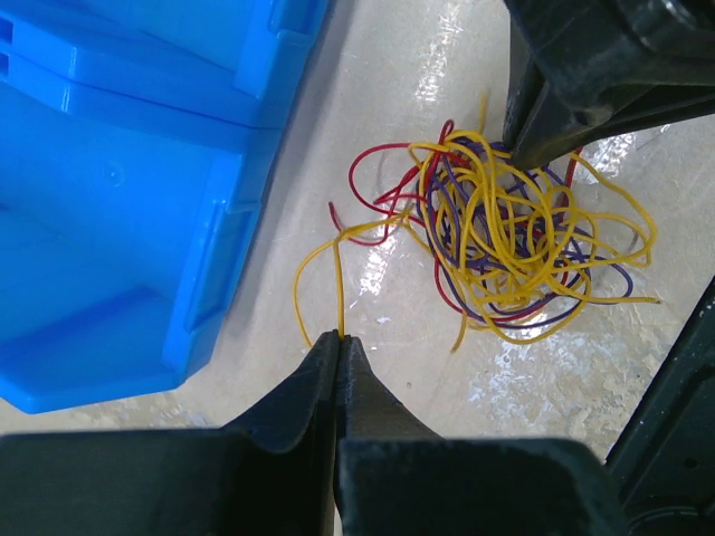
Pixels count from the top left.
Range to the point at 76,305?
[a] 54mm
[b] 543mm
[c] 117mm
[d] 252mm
d
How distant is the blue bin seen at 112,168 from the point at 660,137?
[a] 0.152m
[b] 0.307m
b
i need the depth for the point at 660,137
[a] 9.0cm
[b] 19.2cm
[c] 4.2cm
b
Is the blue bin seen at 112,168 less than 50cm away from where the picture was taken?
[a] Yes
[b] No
a
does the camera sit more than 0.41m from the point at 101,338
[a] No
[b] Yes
a
